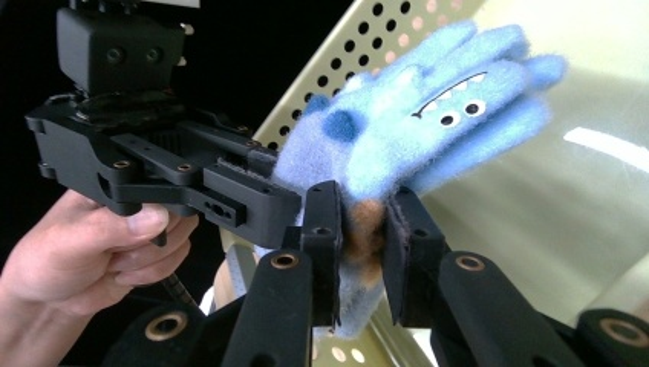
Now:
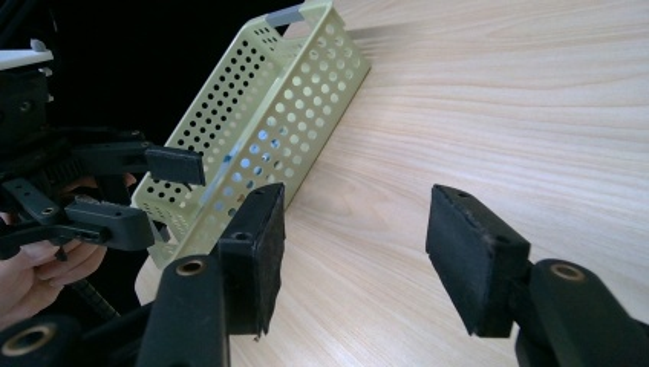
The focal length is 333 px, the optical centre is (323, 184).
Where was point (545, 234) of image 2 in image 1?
out of view
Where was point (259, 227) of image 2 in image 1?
on the gripper
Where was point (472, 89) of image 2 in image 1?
out of view
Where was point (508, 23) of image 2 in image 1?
out of view
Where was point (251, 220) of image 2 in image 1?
on the gripper
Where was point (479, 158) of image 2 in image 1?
out of view
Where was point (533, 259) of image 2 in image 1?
out of view
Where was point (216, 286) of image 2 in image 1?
on the gripper
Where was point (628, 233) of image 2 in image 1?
out of view
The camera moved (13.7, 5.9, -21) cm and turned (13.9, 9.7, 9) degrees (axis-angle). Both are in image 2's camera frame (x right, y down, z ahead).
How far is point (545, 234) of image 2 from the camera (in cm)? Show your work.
Match in image 1: out of view, so can't triangulate
Depth ≈ 18.2 cm
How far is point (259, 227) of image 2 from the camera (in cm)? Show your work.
Match in image 1: it moves with the camera, so can't triangulate
Depth ≈ 7.6 cm
